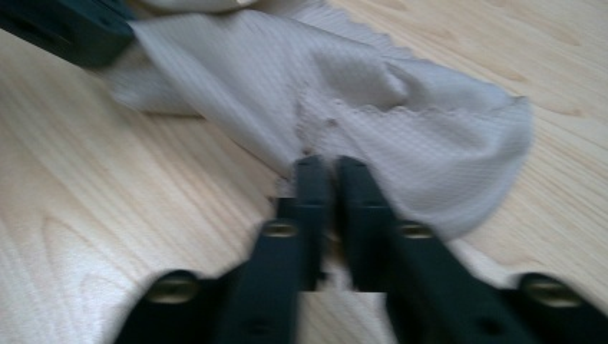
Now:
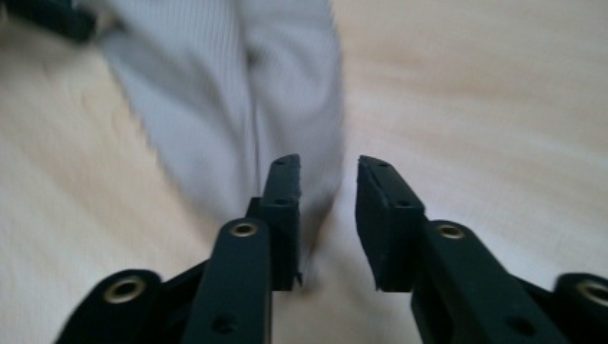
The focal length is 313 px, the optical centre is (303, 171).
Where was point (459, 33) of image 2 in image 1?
out of view
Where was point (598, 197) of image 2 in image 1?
out of view
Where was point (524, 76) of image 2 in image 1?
out of view
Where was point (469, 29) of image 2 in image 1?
out of view
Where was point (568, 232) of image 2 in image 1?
out of view
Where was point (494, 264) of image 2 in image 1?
on the gripper
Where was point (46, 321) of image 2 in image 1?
out of view
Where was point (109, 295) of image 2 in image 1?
on the gripper
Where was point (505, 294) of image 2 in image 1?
on the gripper
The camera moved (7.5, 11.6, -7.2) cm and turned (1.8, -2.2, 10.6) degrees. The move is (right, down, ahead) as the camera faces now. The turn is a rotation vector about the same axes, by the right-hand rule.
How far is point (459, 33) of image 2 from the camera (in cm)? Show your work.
Same point in image 1: out of view, so can't triangulate
Estimated depth ≈ 18.6 cm
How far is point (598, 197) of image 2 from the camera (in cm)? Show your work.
Same point in image 1: out of view, so can't triangulate
Estimated depth ≈ 13.0 cm
